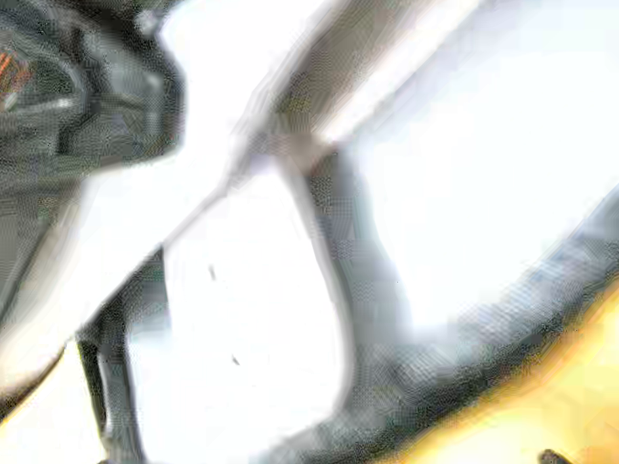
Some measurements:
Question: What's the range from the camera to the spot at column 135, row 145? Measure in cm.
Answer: 8.0

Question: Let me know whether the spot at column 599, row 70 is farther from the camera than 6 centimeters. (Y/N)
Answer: Y.

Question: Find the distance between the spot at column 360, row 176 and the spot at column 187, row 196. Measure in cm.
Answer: 6.9

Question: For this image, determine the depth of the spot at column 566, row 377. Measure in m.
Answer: 0.110

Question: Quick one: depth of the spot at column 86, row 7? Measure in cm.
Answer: 7.1

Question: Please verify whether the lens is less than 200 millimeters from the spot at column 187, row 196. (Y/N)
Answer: Y.

